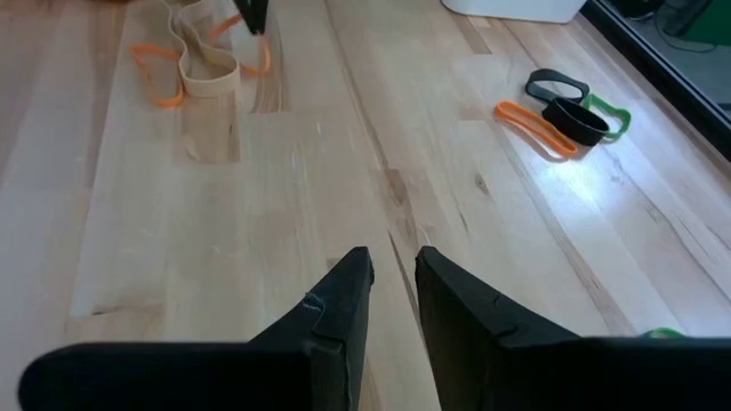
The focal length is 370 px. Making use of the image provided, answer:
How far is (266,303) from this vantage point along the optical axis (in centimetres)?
20.1

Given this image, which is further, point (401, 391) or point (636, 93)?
point (636, 93)

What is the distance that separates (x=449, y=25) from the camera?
1.345 ft

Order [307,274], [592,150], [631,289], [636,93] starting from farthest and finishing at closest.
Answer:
[636,93] → [592,150] → [631,289] → [307,274]

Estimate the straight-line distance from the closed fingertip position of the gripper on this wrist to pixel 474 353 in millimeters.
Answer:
44

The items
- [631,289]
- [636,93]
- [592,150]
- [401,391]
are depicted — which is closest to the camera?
[401,391]

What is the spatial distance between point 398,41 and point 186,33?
0.197m

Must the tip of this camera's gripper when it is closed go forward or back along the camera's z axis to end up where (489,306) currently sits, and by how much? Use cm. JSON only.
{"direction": "back", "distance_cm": 3.9}

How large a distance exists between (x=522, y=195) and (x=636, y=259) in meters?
0.090

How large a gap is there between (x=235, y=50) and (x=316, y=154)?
136 millimetres

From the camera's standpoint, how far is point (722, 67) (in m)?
2.424

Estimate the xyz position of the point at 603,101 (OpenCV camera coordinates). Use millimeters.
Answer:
(247, -107, 376)

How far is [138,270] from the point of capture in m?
0.199

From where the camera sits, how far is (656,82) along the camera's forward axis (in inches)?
16.12

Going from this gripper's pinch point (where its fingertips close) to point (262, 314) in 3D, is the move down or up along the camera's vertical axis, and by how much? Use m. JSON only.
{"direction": "down", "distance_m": 0.040}

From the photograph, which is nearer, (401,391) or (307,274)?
(401,391)

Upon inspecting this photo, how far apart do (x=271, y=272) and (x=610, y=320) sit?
21.2 centimetres

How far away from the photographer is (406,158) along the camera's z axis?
281 millimetres

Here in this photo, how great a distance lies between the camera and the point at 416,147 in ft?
0.951

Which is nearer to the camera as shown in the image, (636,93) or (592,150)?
(592,150)

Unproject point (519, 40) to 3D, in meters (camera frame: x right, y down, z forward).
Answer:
(0.178, -0.187, 0.418)

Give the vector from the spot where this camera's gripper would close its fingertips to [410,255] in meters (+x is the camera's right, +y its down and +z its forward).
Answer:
(0.020, 0.013, 0.124)

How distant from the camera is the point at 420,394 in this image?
18.7 cm

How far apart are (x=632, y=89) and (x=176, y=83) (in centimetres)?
45.4

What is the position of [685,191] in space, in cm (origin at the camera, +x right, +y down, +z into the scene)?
(28.0, -1.2, 31.6)

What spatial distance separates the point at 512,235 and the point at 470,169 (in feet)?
0.199

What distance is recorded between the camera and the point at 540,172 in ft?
0.978
